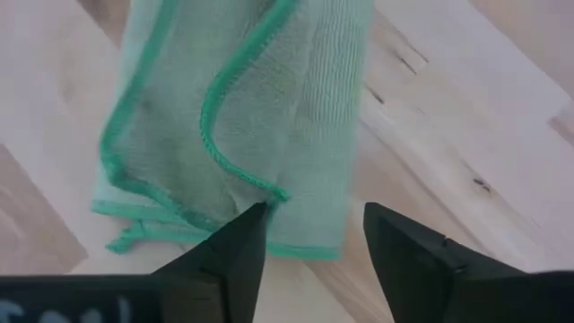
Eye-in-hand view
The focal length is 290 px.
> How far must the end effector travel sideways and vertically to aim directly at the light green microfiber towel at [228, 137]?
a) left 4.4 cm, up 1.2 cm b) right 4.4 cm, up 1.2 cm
a)
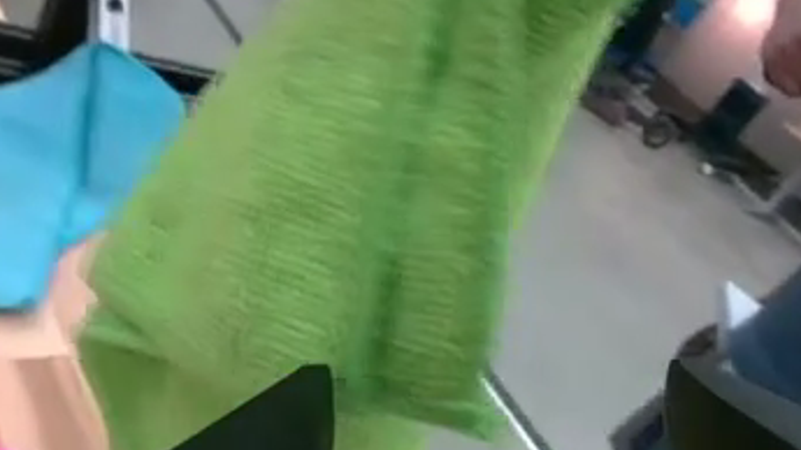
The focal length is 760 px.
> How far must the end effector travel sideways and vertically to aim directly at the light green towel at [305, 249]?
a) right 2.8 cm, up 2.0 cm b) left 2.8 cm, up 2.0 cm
b)
